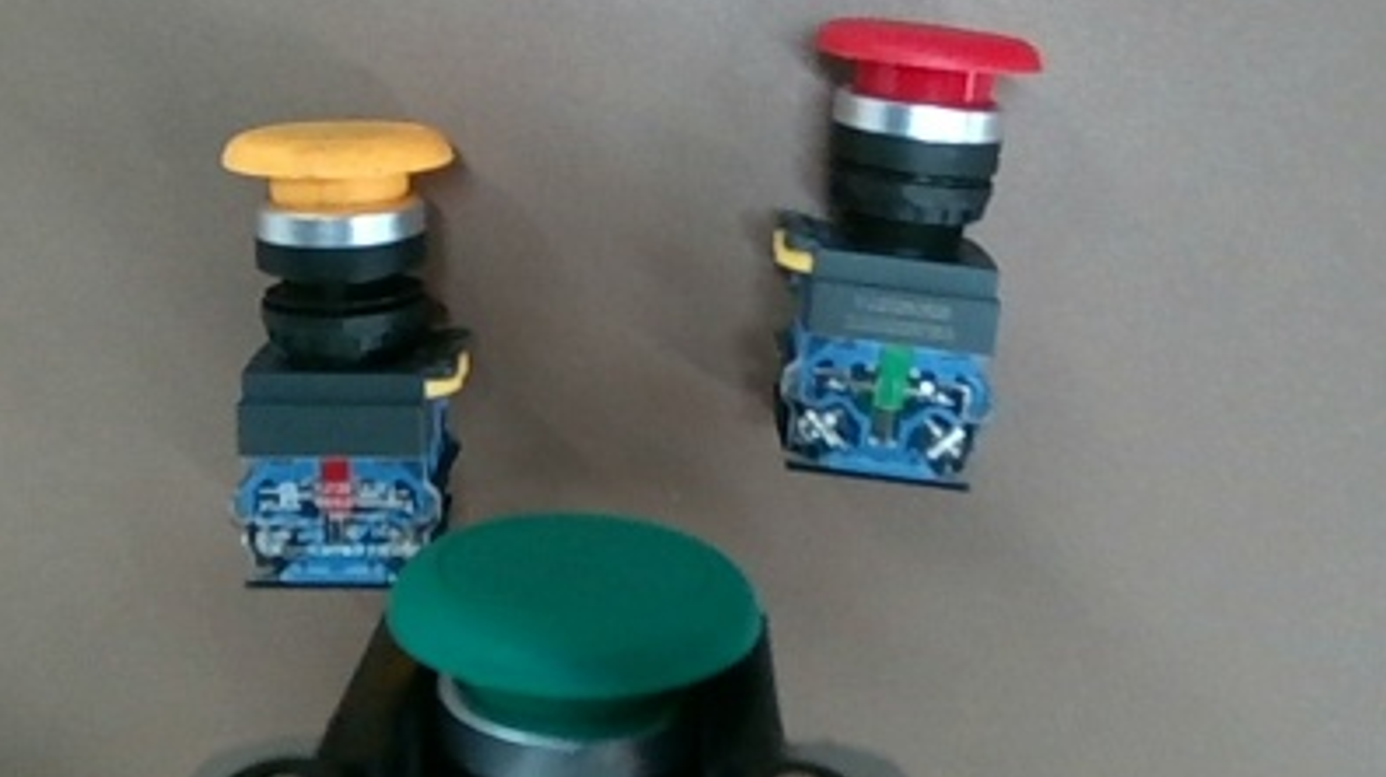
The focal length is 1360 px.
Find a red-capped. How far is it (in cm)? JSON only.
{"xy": [908, 61], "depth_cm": 21.8}
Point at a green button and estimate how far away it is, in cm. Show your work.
Position in the image: (572, 621)
Endpoints: (390, 626), (757, 626)
Size in pixels = 757 − 390 = 367 px
Real size ≈ 3.9 cm
Distance from the camera = focal length × real size / size in pixels = 1360 × 3.9 / 367 = 14.5 cm
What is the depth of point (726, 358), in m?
0.257
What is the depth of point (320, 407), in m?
0.232
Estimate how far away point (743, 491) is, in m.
0.261
